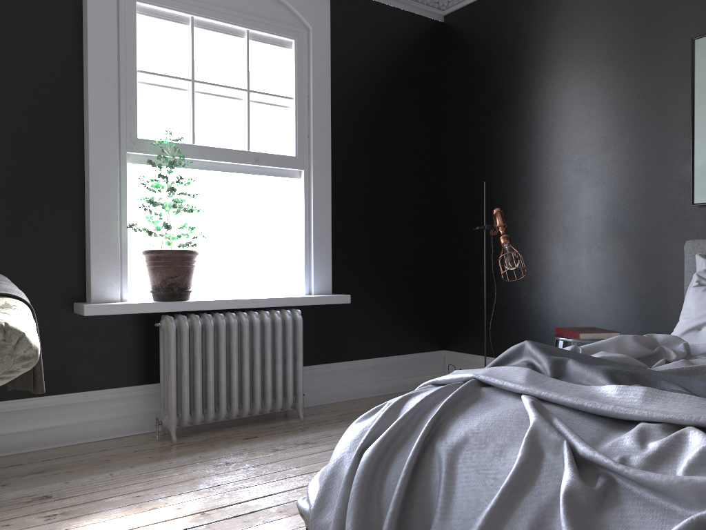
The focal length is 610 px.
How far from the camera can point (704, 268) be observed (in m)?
3.68

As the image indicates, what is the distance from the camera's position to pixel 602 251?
453cm

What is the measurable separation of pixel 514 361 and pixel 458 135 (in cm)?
350

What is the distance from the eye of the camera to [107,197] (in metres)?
3.94

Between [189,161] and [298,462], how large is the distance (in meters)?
2.22

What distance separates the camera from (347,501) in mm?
2082

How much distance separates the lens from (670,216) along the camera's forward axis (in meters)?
4.12

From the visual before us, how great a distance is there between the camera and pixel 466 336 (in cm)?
566

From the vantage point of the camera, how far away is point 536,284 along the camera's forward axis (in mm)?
5012

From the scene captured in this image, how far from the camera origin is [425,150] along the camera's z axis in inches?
225

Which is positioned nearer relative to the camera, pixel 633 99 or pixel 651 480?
pixel 651 480

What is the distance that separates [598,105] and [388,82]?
182 centimetres

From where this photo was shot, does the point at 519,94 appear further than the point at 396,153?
No

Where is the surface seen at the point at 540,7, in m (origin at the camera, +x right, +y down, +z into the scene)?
(1.52, -2.18, 4.94)

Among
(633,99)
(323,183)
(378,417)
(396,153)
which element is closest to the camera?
(378,417)

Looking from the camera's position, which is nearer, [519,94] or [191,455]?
[191,455]

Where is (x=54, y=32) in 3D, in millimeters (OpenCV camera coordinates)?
(-1890, -1552, 3875)

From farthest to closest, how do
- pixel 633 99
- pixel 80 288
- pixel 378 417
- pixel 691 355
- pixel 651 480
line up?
pixel 633 99
pixel 80 288
pixel 691 355
pixel 378 417
pixel 651 480

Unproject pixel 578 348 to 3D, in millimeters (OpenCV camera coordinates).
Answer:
(1004, 316, 2726)

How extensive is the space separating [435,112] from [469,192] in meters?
0.85

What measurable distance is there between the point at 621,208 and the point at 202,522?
3483mm

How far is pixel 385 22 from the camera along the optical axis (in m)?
5.42

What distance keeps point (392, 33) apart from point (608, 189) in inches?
93.7
